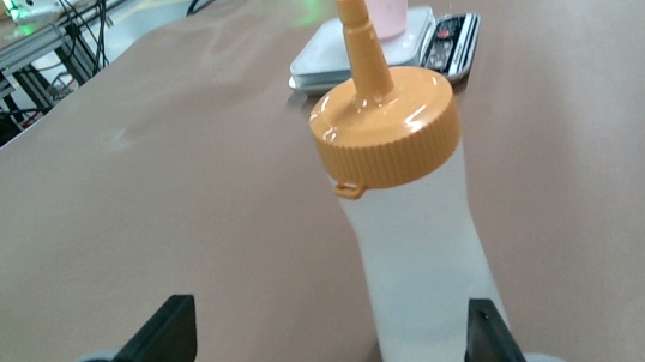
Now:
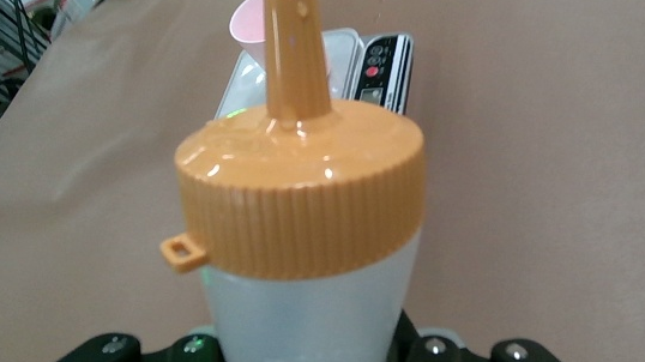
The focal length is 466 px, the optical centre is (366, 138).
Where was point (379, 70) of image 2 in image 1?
[449, 34]
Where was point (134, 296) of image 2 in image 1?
[195, 187]
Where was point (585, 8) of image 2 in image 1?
[634, 1]
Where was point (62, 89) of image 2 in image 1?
[144, 66]
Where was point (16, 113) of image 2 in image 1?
[97, 82]
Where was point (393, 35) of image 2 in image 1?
[462, 15]
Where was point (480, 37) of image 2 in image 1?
[539, 21]
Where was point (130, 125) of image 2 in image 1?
[206, 83]
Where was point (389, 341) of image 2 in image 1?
on the gripper
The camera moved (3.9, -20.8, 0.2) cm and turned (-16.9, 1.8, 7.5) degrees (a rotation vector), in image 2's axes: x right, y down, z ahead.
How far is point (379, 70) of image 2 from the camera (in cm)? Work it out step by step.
In image 1: (449, 34)
Lens distortion: small
With the camera's turn undone = (449, 34) rotated by (16.9, -1.8, -7.5) degrees = (418, -135)
Shift in y = -135 - 70 = -205 px
Pixels from centre = -135 - 138 = -273 px
Depth = (focal length * move down - pixels from centre * move ahead) / shift = (466 * (-20.8) - (-273) * 0.2) / (-205) = (-9692.8 - (-54.6)) / (-205) = -9638.2 / (-205) = 47.0 cm
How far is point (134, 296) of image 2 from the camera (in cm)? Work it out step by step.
In image 1: (195, 187)
Lens distortion: small
With the camera's turn undone = (195, 187) rotated by (16.9, -1.8, -7.5) degrees = (176, 72)
Shift in y = 72 - 296 = -224 px
Pixels from centre = 72 - 138 = -66 px
Depth = (focal length * move down - pixels from centre * move ahead) / shift = (466 * (-20.8) - (-66) * 0.2) / (-224) = (-9692.8 - (-13.2)) / (-224) = -9679.6 / (-224) = 43.2 cm
